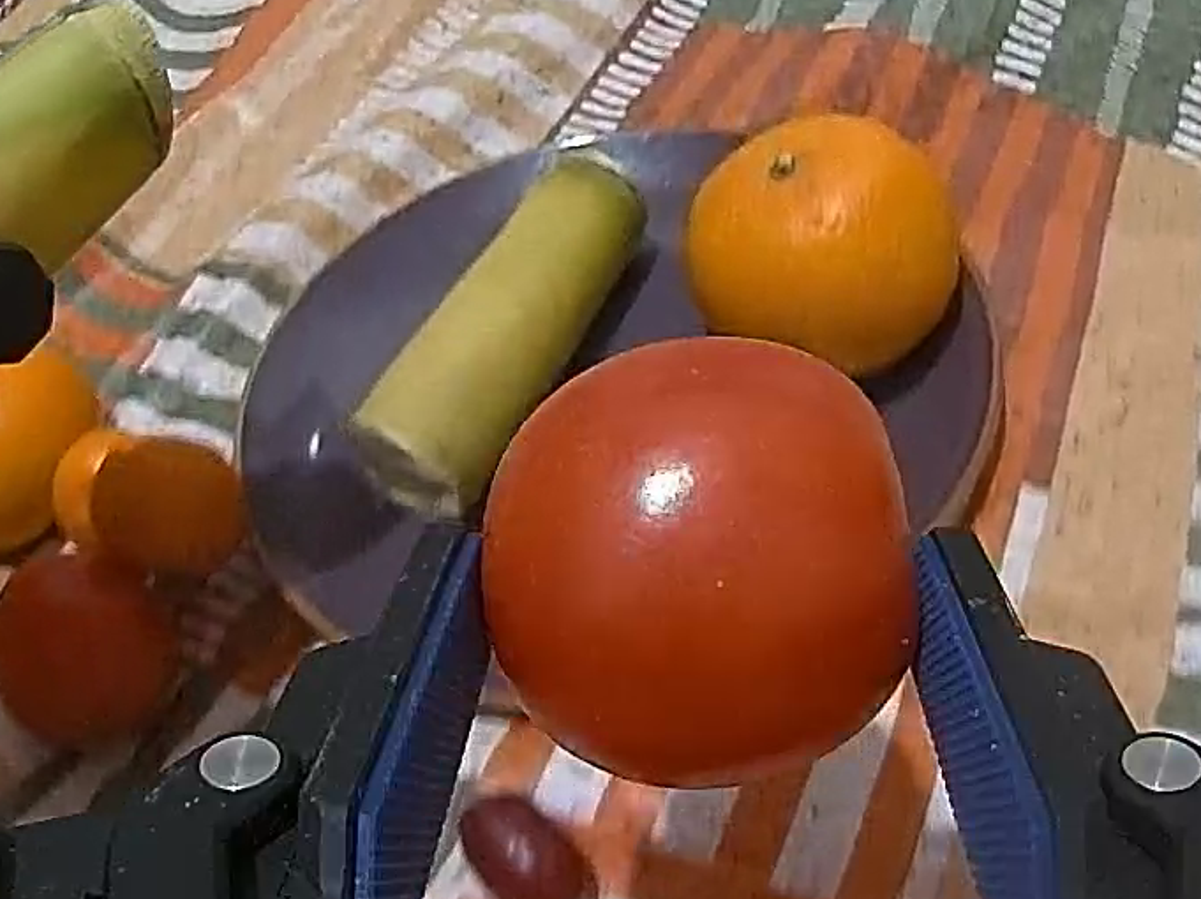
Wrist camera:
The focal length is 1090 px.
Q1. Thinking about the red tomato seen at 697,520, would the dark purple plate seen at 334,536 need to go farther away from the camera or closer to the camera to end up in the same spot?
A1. Closer.

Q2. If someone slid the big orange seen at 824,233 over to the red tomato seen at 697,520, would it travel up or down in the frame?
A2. Down.

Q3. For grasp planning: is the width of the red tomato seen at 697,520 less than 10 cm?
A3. Yes.

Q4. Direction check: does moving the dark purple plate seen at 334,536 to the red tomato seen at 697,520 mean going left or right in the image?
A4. Right.

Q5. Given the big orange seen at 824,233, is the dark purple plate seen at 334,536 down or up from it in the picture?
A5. Down.

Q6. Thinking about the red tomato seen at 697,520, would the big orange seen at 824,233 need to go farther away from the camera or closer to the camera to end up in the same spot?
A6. Closer.

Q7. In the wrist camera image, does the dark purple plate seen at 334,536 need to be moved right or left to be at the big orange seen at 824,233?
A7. Right.

